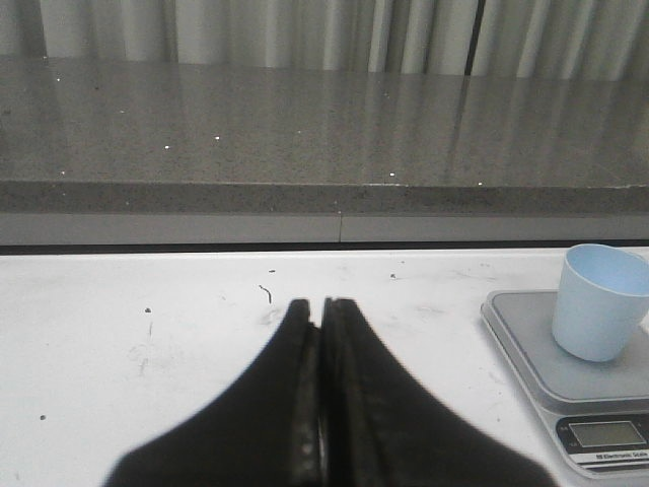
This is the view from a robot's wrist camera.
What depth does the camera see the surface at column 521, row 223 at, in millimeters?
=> 662 millimeters
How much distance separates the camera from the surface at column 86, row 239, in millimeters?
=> 602 millimeters
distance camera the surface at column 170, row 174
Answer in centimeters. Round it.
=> 59 centimeters
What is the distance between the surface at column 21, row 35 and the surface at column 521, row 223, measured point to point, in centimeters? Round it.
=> 103 centimeters
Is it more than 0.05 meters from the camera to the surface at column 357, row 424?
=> yes
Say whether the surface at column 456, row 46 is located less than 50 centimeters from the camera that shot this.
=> no
